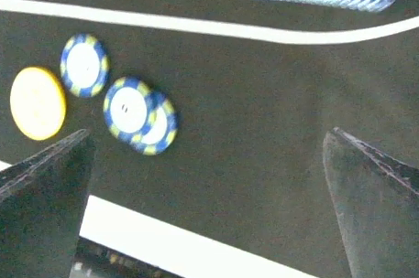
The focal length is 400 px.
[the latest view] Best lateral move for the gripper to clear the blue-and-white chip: right.
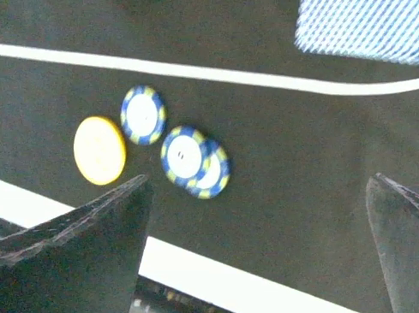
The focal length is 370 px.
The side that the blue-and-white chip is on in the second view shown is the left.
